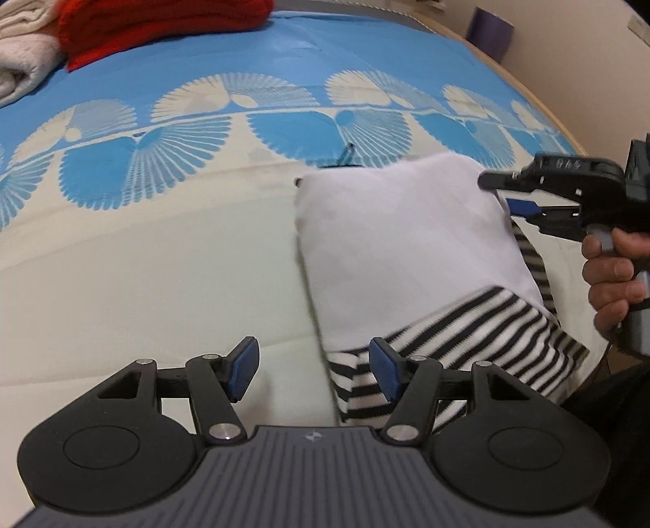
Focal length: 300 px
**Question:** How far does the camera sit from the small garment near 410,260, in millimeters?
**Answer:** 210 millimeters.

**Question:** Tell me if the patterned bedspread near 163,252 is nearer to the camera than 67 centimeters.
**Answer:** Yes.

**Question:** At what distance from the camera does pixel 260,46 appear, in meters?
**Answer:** 0.542 meters.

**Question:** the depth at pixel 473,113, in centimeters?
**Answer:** 54.5 centimeters.

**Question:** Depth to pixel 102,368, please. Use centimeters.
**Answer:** 20.5 centimeters.

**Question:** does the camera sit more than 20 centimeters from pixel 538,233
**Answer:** Yes.

